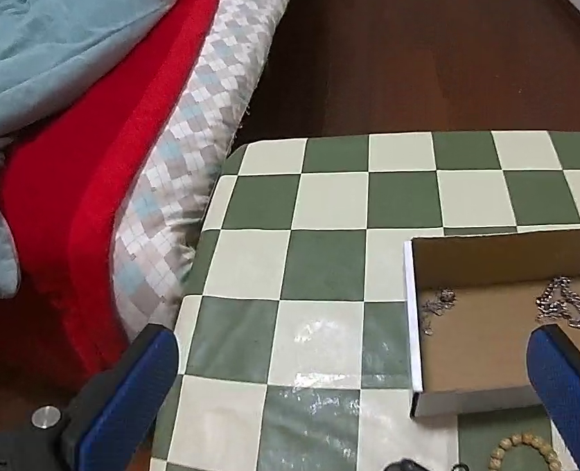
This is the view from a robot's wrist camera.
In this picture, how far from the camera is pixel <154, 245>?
about 43.5 cm
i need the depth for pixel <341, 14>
about 167.6 cm
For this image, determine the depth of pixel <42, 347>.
about 52.3 cm
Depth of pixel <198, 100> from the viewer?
about 58.6 cm
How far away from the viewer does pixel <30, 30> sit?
about 58.7 cm
